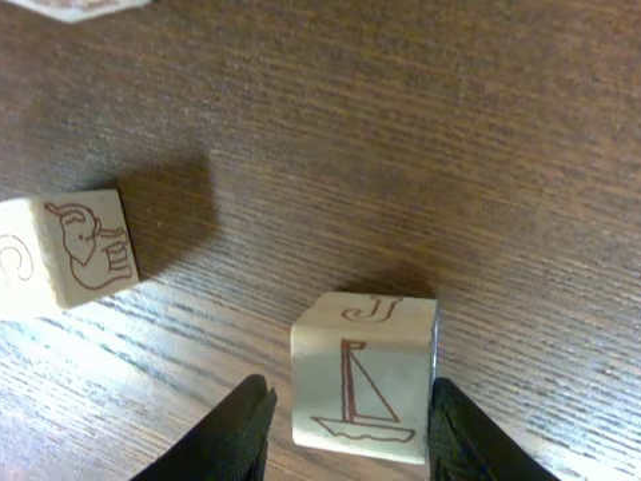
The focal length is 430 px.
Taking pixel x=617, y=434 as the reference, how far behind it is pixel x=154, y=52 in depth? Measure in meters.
About 0.024 m

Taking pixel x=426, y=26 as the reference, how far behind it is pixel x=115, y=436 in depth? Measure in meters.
About 0.052 m

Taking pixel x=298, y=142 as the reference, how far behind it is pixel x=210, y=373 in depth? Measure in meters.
About 0.021 m

